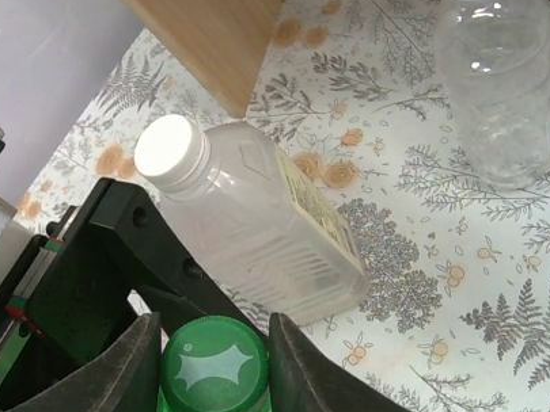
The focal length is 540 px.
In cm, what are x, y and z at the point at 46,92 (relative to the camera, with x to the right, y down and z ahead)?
(-32.1, -16.0, 73.7)

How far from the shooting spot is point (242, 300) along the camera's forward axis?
0.495m

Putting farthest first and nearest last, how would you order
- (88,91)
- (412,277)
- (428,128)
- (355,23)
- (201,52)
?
(88,91)
(355,23)
(201,52)
(428,128)
(412,277)

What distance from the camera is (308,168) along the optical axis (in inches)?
20.66

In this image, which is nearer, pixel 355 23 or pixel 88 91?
pixel 355 23

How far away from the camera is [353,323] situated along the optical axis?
437 mm

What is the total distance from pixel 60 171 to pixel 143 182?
16.8 cm

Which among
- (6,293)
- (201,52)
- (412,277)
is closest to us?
(6,293)

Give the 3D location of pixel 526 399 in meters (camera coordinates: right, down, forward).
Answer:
(0.167, 0.129, 0.361)

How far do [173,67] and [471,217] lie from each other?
430 millimetres

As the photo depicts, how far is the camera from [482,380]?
37.7 centimetres

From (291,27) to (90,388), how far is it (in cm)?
58.3

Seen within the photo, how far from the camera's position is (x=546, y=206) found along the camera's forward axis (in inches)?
16.21

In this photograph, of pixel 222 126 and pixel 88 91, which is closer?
pixel 222 126

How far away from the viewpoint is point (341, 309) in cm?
43.9

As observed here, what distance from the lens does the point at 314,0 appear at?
62.1 centimetres

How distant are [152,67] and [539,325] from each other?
0.552 meters

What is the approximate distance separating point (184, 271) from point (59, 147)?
60.8 cm

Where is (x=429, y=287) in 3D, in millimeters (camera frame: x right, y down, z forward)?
(119, 64, 423)

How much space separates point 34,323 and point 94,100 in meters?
0.635

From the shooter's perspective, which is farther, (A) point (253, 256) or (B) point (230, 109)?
(B) point (230, 109)

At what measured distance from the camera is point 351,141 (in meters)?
0.516

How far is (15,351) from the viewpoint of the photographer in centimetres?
16.8
